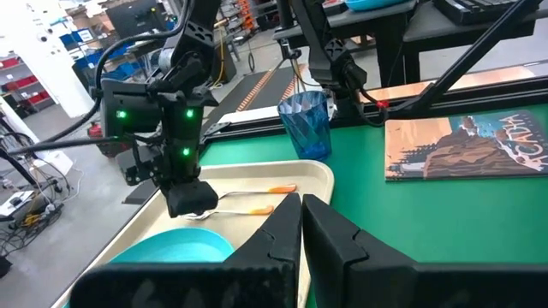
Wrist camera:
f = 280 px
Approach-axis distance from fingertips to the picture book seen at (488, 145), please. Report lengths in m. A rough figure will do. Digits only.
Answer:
0.30
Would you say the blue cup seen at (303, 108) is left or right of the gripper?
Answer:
right
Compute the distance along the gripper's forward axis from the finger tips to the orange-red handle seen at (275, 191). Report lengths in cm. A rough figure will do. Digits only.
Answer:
33
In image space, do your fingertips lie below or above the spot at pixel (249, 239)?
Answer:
above
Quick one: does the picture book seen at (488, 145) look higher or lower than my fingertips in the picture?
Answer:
higher
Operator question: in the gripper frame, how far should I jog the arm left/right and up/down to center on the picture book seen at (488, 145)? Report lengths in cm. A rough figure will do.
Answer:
31 right, 7 down
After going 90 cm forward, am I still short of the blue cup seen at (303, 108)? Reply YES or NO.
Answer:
NO
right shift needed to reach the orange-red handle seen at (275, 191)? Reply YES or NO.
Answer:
NO
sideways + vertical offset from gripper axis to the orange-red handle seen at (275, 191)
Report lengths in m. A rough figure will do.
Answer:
0.01 left, 0.16 down
